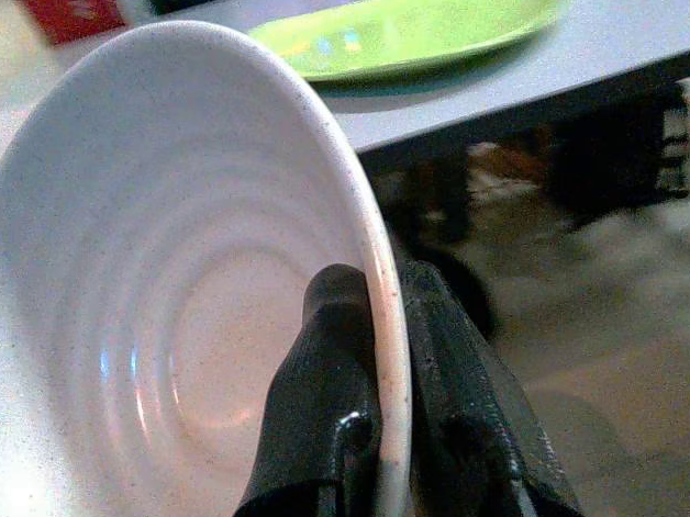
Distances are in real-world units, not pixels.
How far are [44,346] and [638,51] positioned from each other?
0.915 feet

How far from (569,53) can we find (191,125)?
0.666 ft

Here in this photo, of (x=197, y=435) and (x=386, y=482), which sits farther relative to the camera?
(x=197, y=435)

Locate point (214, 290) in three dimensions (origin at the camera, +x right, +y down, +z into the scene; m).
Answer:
(-0.041, 0.010, 0.142)

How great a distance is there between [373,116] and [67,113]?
14.0 cm

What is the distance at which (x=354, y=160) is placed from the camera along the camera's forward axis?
0.068 metres

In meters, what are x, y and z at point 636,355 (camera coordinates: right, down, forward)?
(0.562, 0.186, 0.860)

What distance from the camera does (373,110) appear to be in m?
0.229

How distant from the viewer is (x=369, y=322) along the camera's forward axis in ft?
0.223

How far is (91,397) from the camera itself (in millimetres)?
144

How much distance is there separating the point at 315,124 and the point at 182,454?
0.114 metres

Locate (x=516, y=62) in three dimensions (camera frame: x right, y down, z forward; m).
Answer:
(0.090, -0.103, 0.233)

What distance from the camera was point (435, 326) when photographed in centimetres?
6.8

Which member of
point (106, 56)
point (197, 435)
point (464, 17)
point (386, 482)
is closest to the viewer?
point (386, 482)

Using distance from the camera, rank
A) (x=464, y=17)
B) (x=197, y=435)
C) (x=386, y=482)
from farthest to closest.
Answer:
(x=464, y=17) > (x=197, y=435) > (x=386, y=482)

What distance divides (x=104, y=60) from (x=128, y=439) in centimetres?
11.1

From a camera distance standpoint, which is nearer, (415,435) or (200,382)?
(415,435)

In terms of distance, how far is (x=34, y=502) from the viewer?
5.05 inches

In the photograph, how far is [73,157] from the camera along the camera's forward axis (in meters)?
0.129

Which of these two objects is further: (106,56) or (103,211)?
(103,211)

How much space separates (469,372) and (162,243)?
11.4 cm

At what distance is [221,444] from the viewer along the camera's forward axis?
133mm

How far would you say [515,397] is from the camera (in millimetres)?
60
